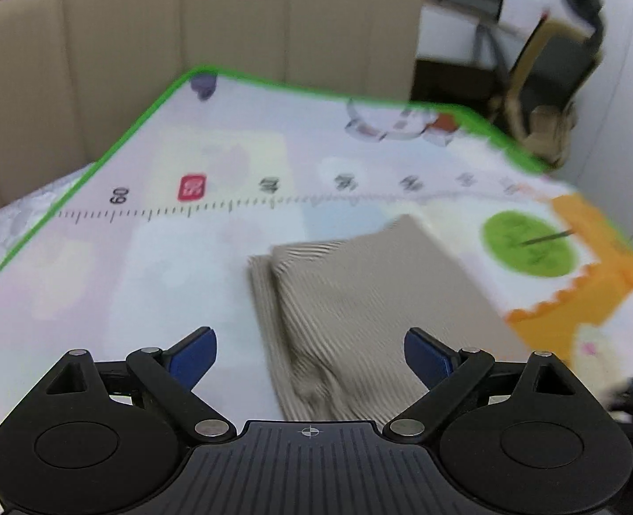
* **depth reading for pixel [118, 255]:** 30 cm.
* **depth reading for pixel [460, 28]:** 76 cm.
* **depth reading for pixel [540, 232]:** 39 cm.
* **depth reading for pixel [246, 365]:** 24 cm.
* **depth reading for pixel [121, 130]:** 44 cm.
* **depth reading for pixel [459, 389]:** 7 cm.
